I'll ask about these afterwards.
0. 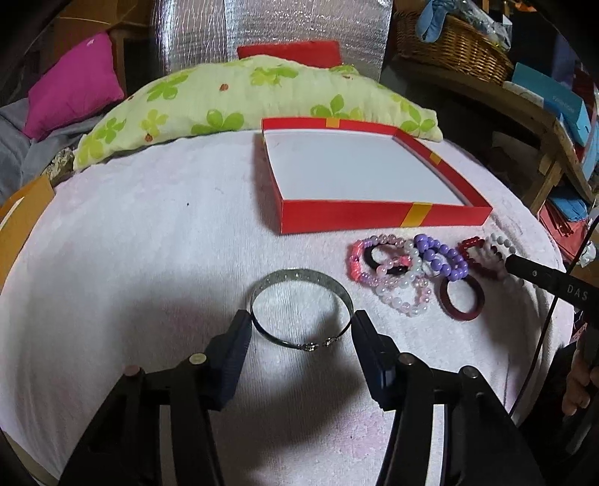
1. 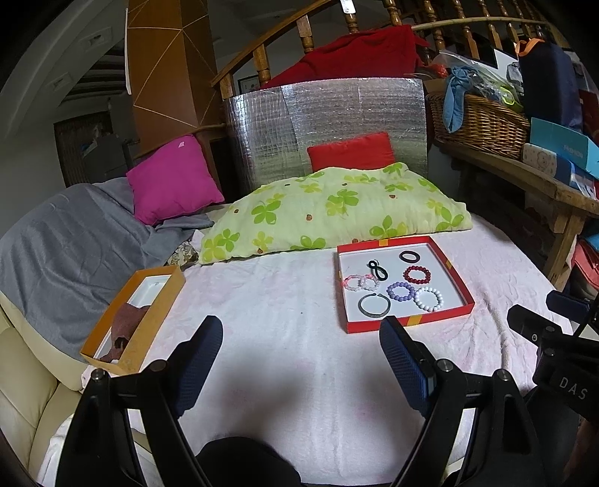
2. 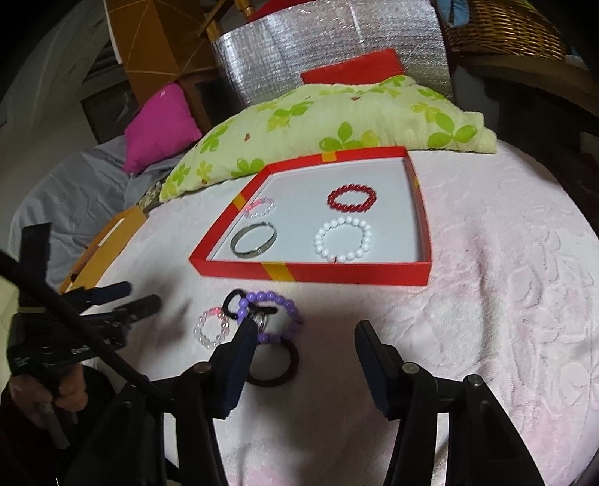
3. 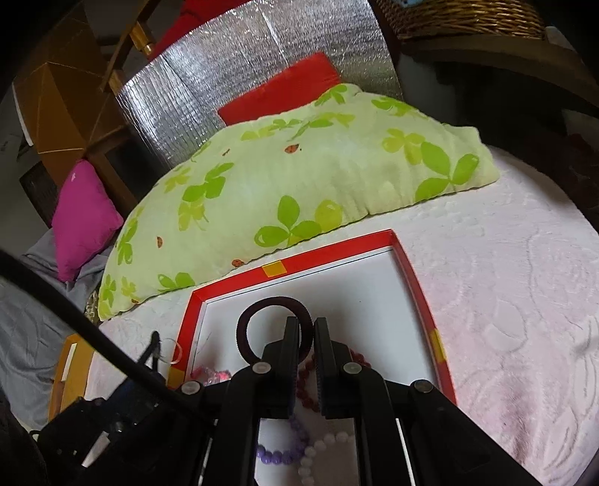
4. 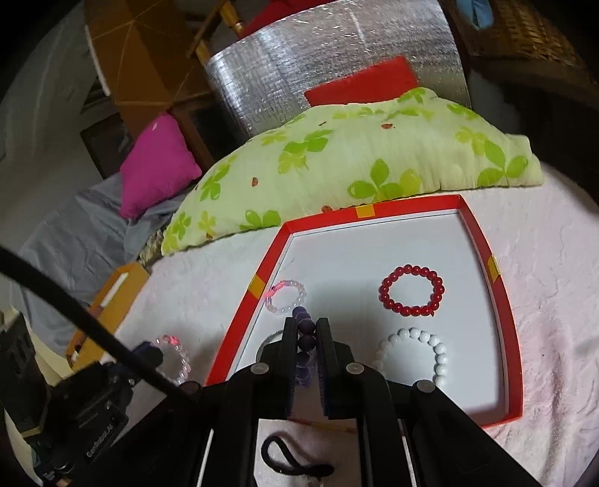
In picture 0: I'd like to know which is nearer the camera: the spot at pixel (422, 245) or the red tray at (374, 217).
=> spot at pixel (422, 245)
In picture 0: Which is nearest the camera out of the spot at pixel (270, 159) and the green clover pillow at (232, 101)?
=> spot at pixel (270, 159)
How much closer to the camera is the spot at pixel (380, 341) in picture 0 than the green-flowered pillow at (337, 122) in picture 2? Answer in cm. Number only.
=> 29.9
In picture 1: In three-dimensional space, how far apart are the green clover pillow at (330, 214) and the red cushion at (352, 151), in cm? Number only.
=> 55.0
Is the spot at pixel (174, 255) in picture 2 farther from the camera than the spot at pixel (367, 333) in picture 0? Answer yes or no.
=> yes
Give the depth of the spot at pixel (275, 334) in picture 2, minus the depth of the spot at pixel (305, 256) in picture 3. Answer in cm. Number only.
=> -5.9
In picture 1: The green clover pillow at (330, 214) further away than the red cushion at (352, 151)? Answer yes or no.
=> no
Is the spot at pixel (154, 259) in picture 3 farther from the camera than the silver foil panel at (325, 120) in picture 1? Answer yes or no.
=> no
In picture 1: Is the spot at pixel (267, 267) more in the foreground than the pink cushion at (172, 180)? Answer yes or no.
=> yes
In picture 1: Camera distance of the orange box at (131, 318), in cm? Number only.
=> 43.9
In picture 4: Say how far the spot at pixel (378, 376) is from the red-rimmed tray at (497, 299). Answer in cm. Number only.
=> 16.2
